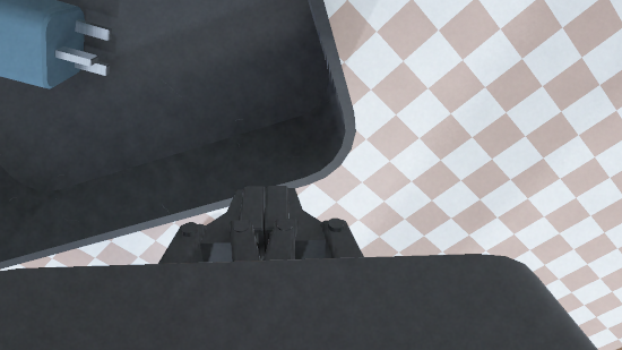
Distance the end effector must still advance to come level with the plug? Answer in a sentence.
The fingertips would come level with the plug after a forward move of 7.5 centimeters.
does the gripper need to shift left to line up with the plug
yes
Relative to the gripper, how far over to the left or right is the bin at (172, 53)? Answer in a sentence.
With respect to the gripper tips, the lateral displacement of the bin is 6.1 centimeters left.
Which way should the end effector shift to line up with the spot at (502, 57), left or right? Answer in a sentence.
With the gripper as reference, the spot at (502, 57) sits to the right.
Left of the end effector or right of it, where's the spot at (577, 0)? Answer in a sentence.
Compared with the jaws, the spot at (577, 0) is off to the right.
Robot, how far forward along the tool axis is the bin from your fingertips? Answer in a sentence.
Moving straight along its axis, the tool tip reaches the level of the bin after 11.3 centimeters.
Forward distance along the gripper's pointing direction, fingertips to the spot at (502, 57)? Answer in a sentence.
Depth-wise, along the approach, the spot at (502, 57) lies in front of the fingers by 11.0 centimeters.
